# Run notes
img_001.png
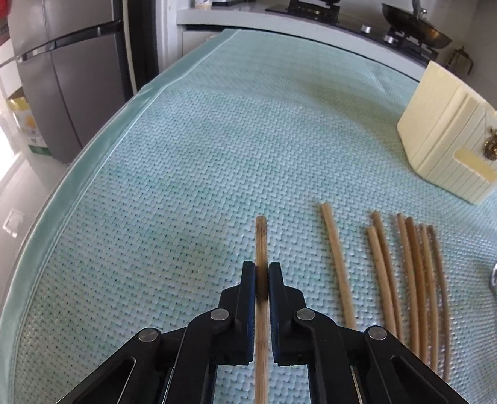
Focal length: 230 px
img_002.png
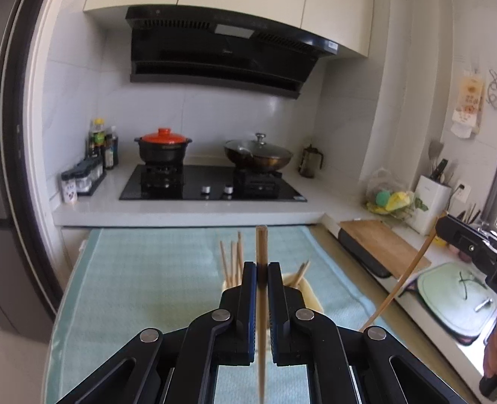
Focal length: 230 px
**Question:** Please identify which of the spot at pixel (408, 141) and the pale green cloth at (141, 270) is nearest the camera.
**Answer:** In this photo, of the spot at pixel (408, 141) and the pale green cloth at (141, 270), the one closer to the camera is the pale green cloth at (141, 270).

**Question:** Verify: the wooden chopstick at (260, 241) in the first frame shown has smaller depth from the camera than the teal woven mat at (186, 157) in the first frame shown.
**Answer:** Yes.

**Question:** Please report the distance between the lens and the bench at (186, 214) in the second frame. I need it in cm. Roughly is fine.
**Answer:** The depth of the bench at (186, 214) in the second frame is 73 cm.

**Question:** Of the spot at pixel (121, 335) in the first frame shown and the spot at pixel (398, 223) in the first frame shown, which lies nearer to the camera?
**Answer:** Looking at the spot at pixel (121, 335) in the first frame shown and the spot at pixel (398, 223) in the first frame shown, the camera sits closer to the spot at pixel (121, 335) in the first frame shown.

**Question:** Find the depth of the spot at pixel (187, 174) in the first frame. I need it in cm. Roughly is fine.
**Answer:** The spot at pixel (187, 174) in the first frame is at a depth of 19 cm.

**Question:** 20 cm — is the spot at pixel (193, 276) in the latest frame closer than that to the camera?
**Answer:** No.

